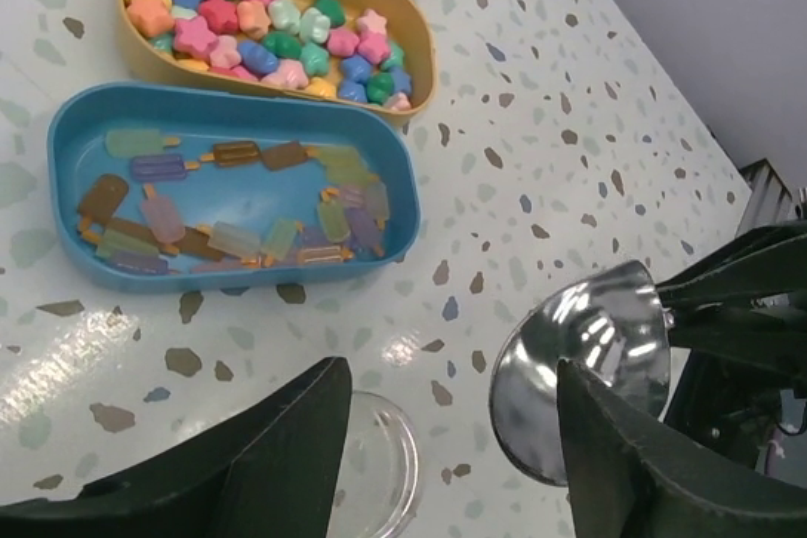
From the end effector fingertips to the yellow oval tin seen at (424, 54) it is 318 mm.
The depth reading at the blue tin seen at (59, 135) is 270 mm.
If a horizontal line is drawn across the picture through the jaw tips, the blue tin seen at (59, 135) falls above it.
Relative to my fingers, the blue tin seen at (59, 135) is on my left.
